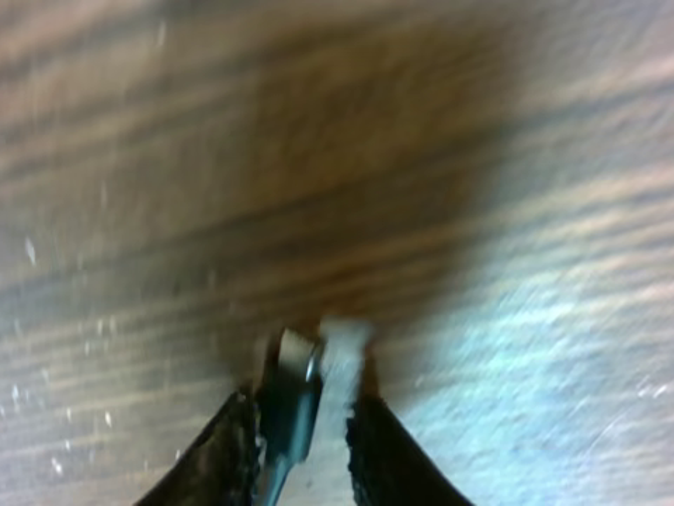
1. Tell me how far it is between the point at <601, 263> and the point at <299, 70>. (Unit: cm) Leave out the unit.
6.1
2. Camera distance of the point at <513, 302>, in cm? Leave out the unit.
8.6
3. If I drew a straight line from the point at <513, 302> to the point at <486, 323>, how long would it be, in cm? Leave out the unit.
0.6
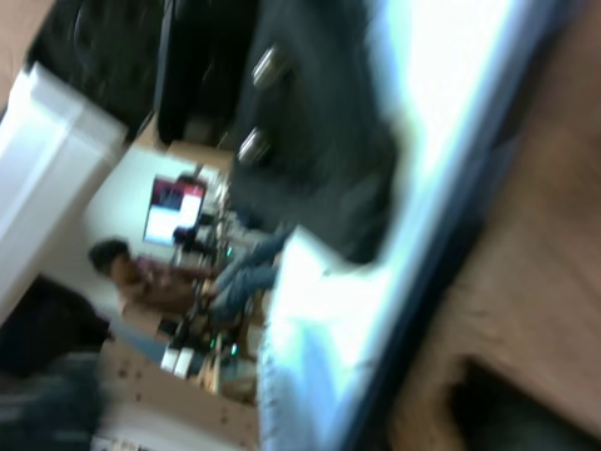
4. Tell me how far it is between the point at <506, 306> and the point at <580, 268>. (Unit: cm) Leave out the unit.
7.3
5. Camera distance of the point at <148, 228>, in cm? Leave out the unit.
269.1
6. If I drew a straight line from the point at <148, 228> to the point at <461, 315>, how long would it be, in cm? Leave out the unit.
256.6
